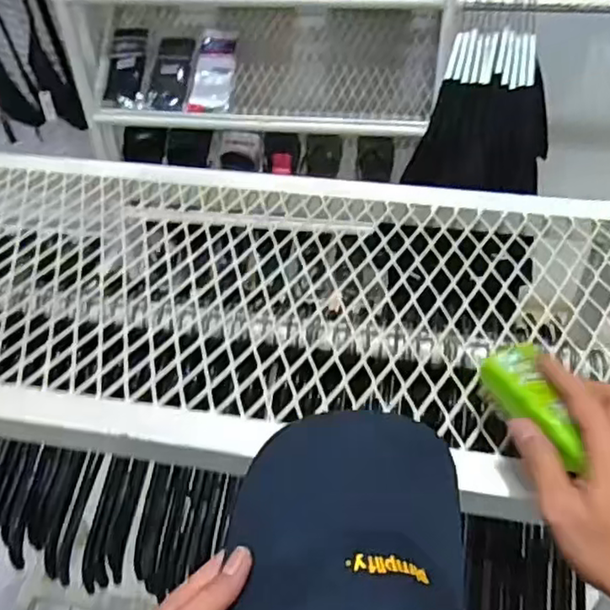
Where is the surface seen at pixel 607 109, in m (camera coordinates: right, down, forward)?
(0.758, -0.492, 1.593)

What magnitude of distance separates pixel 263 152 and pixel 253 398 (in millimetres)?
1246

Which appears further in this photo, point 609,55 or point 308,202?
point 609,55

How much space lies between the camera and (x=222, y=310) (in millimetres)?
622

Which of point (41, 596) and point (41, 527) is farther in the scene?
point (41, 596)

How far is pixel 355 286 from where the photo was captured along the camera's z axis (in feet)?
2.084

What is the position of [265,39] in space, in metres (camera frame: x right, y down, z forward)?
(-0.094, -0.641, 1.531)

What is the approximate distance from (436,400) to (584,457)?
0.462ft

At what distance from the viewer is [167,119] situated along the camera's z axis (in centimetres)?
152.1

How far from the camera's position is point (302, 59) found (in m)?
1.524

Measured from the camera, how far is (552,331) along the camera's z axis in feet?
1.896

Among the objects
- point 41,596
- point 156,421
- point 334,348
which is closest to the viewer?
point 156,421

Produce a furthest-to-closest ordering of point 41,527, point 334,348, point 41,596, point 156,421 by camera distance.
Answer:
point 41,596, point 41,527, point 334,348, point 156,421

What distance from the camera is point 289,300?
2.052 ft

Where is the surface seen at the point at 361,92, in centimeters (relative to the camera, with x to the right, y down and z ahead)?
(13.3, -49.7, 148.4)

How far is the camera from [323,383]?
0.544m

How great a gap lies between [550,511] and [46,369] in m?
0.429

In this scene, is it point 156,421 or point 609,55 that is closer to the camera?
point 156,421

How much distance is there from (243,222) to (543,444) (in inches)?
16.39

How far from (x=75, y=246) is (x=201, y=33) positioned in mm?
1011

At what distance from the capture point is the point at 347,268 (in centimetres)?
65.5

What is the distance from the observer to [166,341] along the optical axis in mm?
588

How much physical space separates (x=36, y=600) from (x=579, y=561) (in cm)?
139.9
